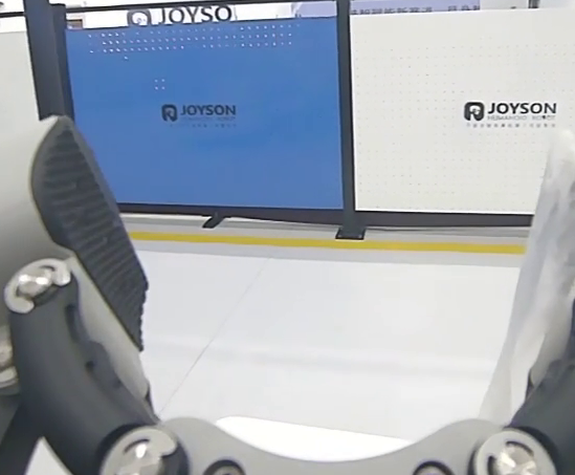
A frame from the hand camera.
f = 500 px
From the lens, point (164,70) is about 240 cm away.
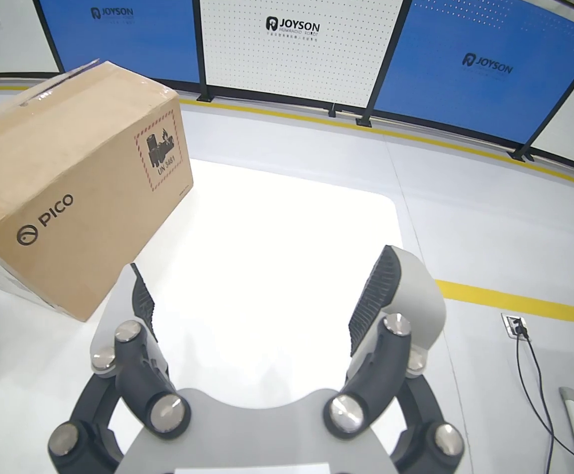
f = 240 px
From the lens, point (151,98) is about 32 cm away.
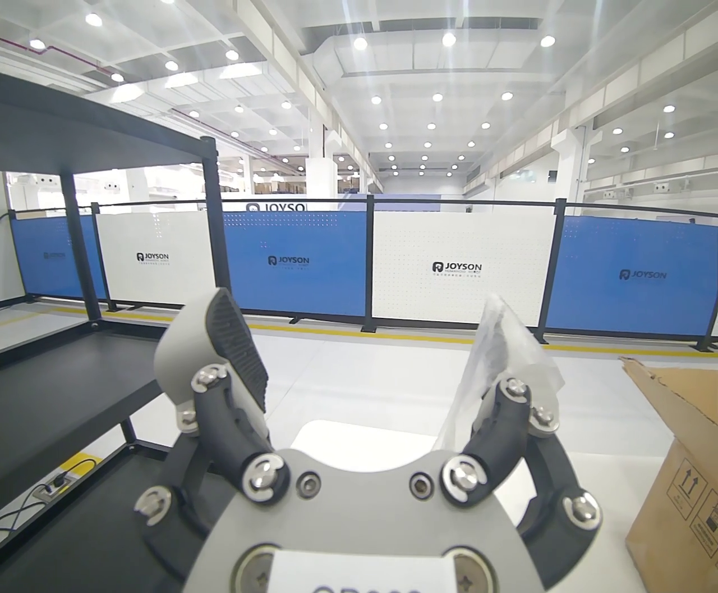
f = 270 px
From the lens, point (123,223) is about 251 cm away.
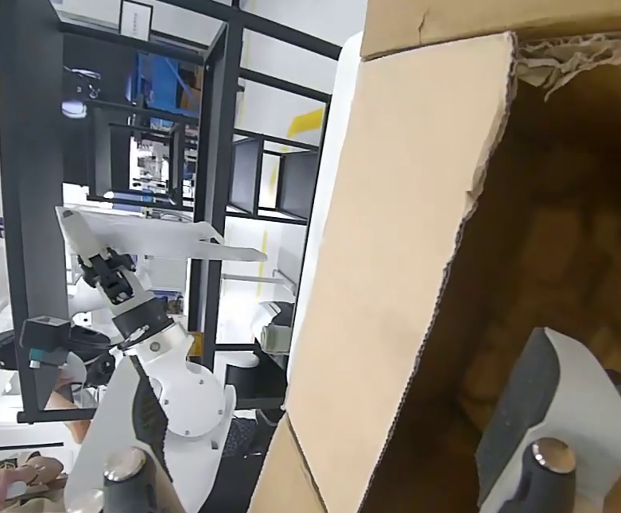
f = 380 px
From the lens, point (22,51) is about 69 cm away.
